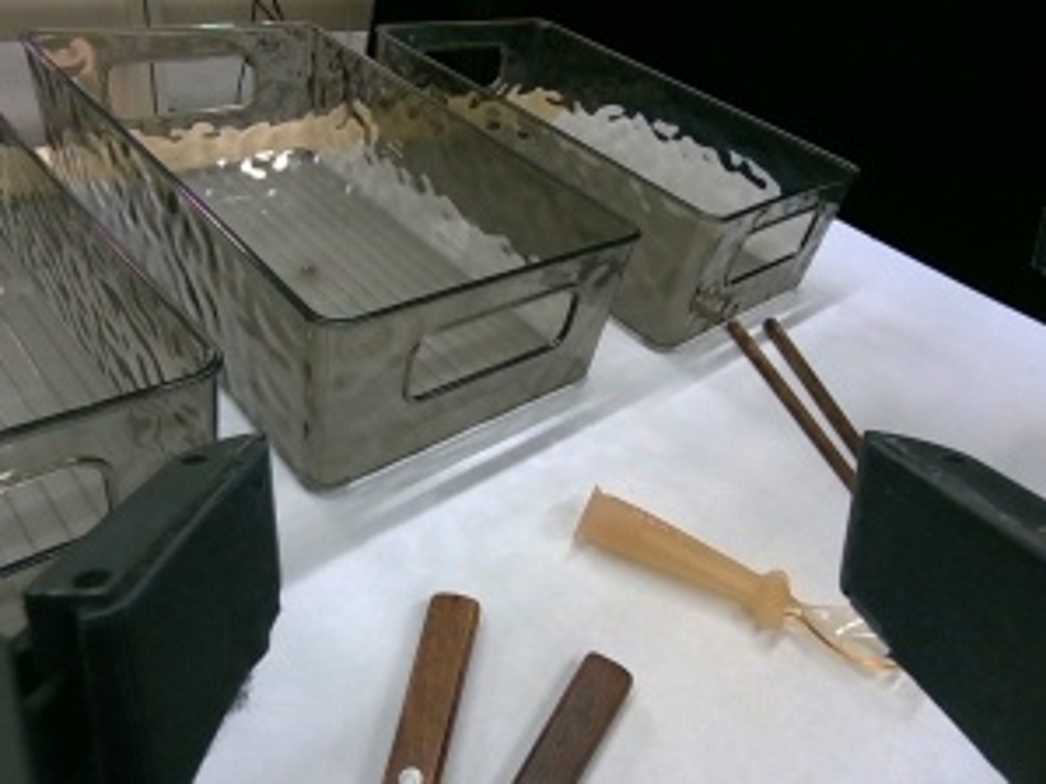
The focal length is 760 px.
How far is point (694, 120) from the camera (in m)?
0.49
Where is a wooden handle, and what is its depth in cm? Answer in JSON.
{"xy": [561, 750], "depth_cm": 20.9}
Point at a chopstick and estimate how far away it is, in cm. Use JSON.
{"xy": [806, 372], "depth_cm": 39.8}
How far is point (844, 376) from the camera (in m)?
0.41
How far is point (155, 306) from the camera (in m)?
0.22
